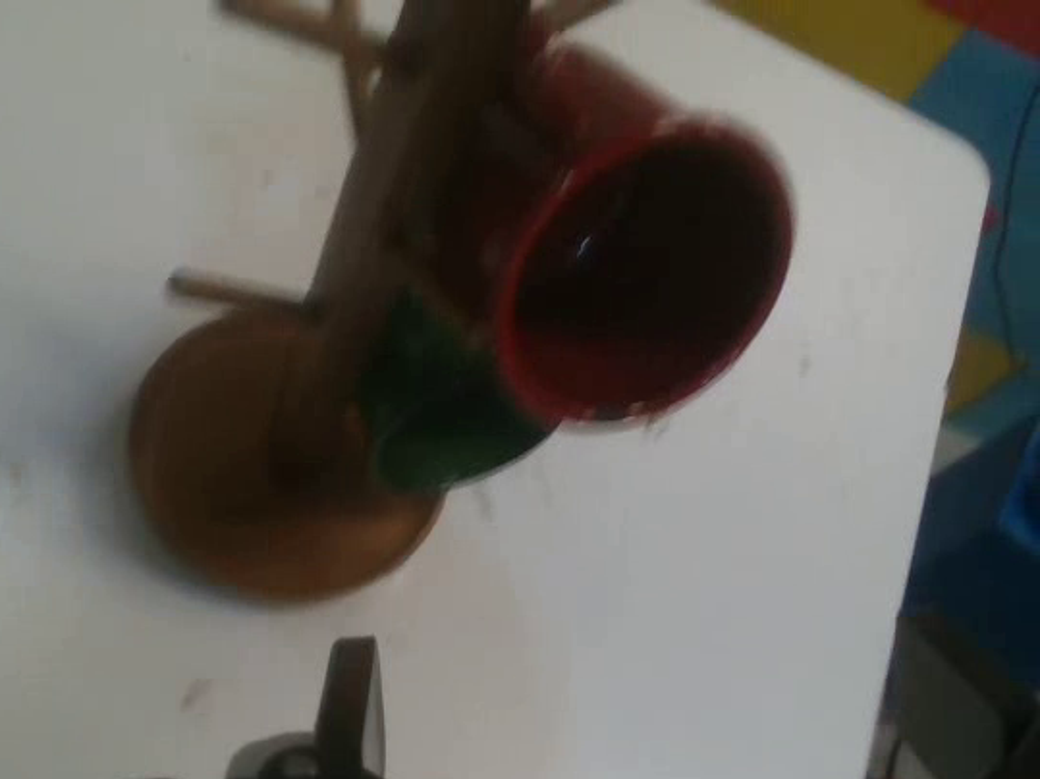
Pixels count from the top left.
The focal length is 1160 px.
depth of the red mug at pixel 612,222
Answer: Roughly 42.3 centimetres from the viewpoint.
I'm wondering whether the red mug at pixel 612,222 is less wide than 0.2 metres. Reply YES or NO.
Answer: YES
